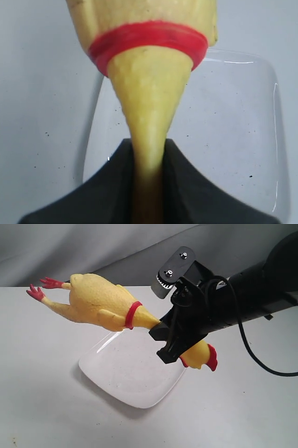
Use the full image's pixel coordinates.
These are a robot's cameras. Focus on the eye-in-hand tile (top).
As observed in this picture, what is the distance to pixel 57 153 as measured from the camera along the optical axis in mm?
314

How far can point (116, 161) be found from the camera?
0.093 metres

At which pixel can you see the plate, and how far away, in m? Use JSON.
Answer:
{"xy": [228, 130], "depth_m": 0.337}

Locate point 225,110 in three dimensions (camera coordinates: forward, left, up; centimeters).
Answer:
(34.7, -10.3, 0.2)

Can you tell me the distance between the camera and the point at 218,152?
1.069 ft

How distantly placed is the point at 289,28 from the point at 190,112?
0.221 metres

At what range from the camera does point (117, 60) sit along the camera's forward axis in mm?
105

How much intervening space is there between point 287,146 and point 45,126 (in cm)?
30.7

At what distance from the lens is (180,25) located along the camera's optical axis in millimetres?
101

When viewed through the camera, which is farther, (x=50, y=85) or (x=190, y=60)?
(x=50, y=85)

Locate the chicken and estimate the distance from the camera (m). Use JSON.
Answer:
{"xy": [145, 88], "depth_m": 0.102}

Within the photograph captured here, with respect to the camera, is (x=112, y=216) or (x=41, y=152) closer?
(x=112, y=216)

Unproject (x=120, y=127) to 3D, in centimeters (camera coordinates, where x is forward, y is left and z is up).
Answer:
(32.9, 3.6, -1.9)

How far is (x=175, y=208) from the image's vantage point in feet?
0.239

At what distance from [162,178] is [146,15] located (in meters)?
0.064

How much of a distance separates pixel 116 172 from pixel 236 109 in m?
0.293

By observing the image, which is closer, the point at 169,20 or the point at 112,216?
the point at 112,216

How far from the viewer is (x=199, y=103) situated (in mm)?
348

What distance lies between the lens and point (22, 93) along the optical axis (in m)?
0.340
